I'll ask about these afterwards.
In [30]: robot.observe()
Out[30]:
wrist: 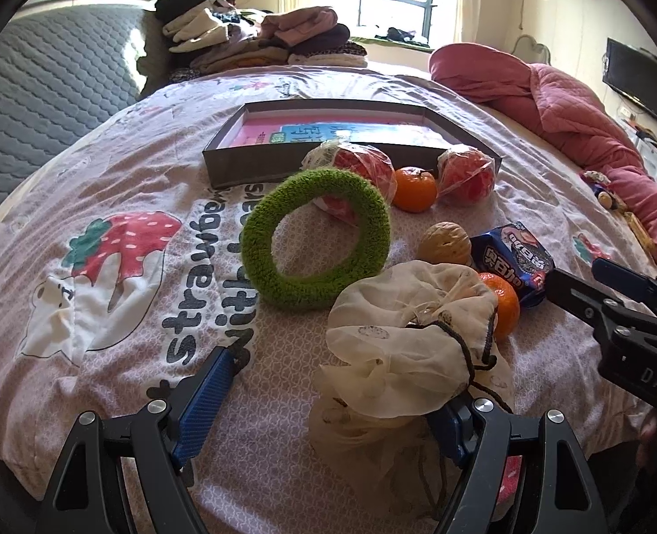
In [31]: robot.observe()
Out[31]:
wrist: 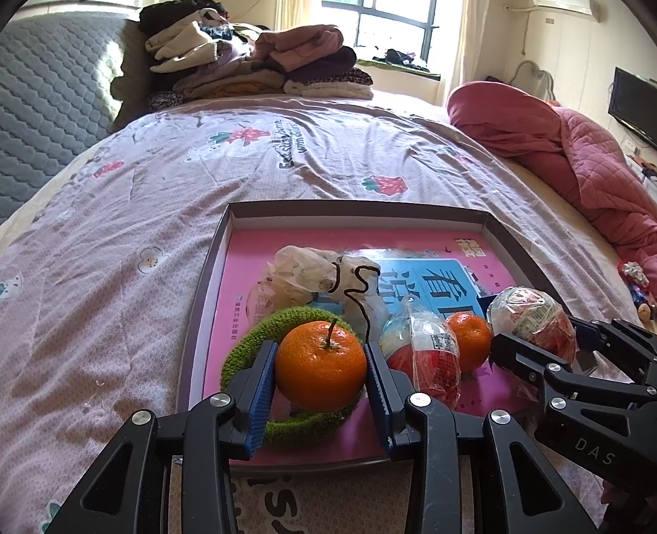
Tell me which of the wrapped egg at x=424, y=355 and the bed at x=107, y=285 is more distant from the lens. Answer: the bed
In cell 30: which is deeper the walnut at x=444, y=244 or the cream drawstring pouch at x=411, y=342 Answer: the walnut
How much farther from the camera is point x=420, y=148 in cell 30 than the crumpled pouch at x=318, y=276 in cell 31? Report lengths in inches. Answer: 2.3 inches
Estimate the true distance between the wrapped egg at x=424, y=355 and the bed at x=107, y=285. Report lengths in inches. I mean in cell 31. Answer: 9.7 inches
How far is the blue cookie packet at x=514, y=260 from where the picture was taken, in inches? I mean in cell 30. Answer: 5.6 inches
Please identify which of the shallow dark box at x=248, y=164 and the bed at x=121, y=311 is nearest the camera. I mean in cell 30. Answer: the bed
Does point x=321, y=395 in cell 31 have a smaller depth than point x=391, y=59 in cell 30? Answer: yes
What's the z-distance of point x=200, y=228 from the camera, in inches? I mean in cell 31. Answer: 9.9 inches
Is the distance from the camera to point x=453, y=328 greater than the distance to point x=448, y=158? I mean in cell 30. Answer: no
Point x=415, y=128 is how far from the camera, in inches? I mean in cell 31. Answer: 23.6 inches
